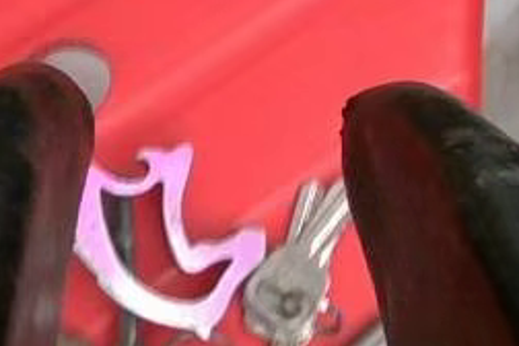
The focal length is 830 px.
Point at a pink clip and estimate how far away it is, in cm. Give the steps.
Location: (239, 250)
Opposite edges: (109, 174), (226, 310)
Size in the image = √((226 - 109)² + (310 - 174)²) = 179 px
Physical size ≈ 4.9 cm
Distance = focal length × physical size / size in the image = 830 × 4.9 / 179 = 22.7 cm
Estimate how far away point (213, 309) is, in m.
0.216
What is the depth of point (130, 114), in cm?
24.4
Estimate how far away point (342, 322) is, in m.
0.215
